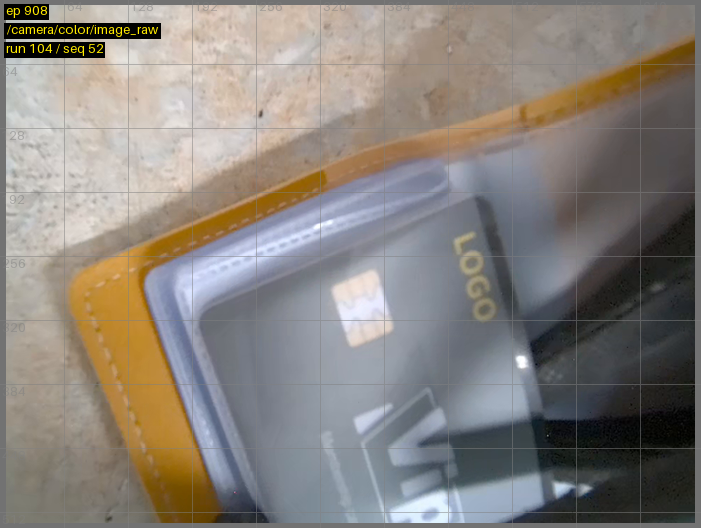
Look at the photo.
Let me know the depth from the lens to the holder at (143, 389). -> 77 mm
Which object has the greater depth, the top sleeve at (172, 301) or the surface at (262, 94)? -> the surface at (262, 94)
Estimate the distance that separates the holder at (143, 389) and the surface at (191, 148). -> 44 mm
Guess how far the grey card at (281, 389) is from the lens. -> 81 mm
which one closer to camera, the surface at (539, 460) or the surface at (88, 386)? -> the surface at (88, 386)
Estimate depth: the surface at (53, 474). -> 76 mm
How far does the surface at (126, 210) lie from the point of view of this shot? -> 82 mm
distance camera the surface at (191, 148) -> 89 mm
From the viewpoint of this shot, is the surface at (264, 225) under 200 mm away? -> yes
